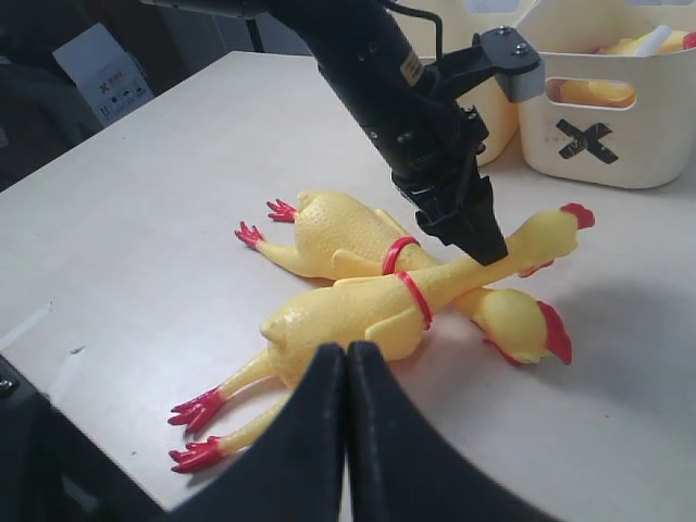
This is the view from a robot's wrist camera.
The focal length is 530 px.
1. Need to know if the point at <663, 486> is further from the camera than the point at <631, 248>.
No.
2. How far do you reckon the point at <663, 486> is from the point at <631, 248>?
211 mm.
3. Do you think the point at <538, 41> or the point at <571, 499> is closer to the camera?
The point at <571, 499>.
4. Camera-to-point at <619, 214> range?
505 mm.
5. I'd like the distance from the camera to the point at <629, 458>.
342 mm.
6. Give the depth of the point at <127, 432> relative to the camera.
456 mm.
